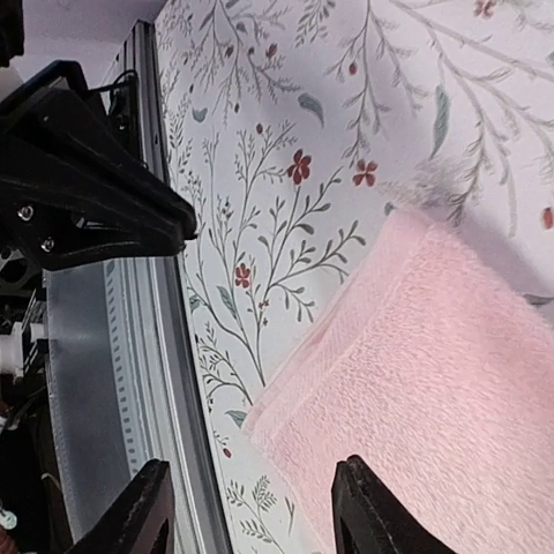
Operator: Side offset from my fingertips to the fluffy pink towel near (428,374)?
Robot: right by 7.4 cm
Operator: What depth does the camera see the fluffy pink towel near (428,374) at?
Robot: 14.7 cm
